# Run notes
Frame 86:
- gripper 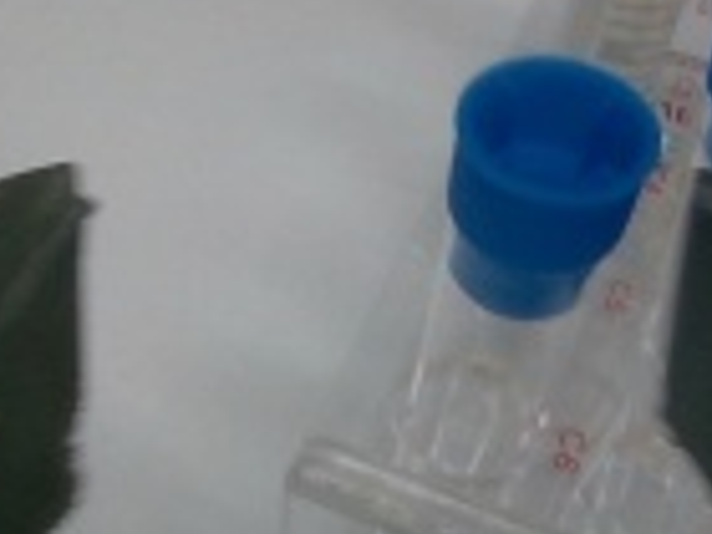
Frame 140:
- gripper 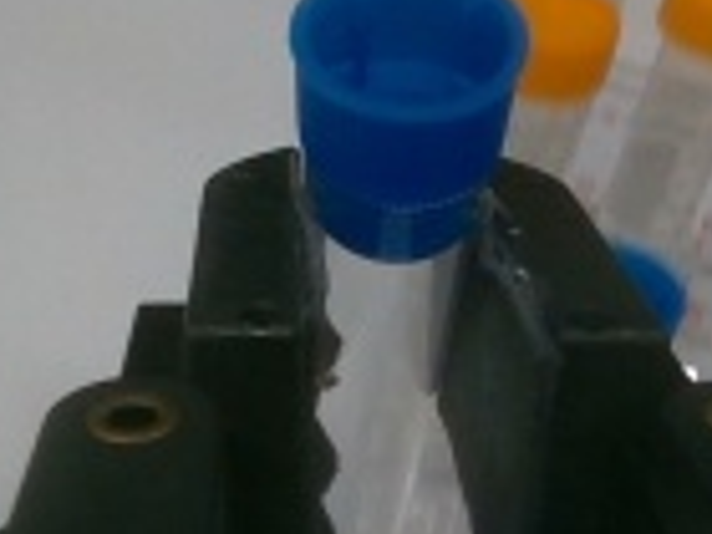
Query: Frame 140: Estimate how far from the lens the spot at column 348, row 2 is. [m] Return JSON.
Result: {"answer_m": 0.069}
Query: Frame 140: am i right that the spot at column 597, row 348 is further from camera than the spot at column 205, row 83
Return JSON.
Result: {"answer": false}
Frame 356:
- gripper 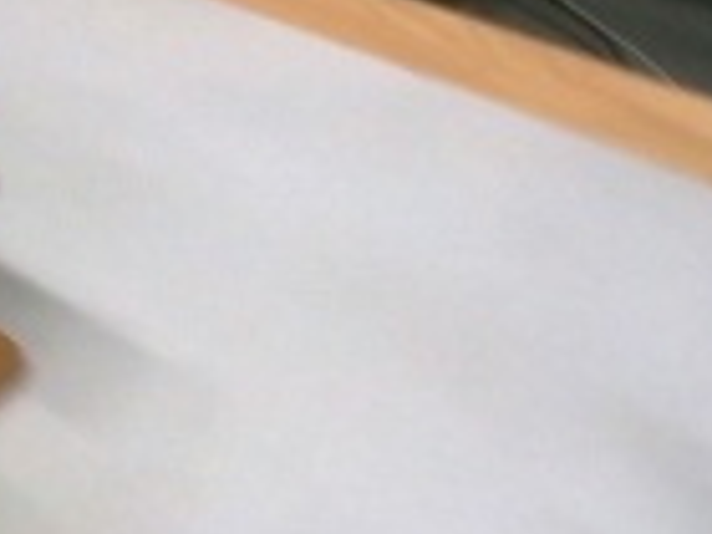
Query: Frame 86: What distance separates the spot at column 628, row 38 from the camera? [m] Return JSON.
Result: {"answer_m": 0.161}
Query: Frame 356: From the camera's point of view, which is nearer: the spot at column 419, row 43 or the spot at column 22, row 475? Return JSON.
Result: {"answer": "spot at column 22, row 475"}
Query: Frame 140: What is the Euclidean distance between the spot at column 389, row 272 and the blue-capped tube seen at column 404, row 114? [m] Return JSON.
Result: {"answer_m": 0.017}
